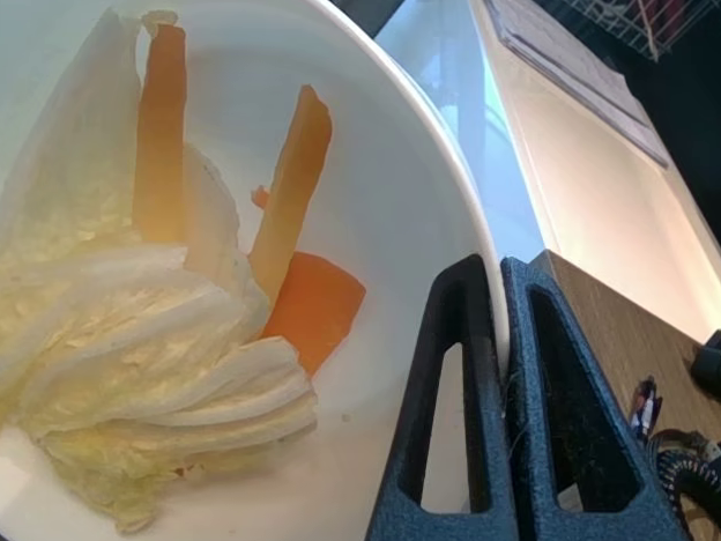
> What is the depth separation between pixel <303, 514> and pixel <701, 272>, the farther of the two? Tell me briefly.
556 millimeters behind.
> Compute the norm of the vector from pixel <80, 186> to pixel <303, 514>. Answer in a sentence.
I get 81 millimeters.
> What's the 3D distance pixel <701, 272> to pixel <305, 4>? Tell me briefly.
Somewhere around 687 millimeters.
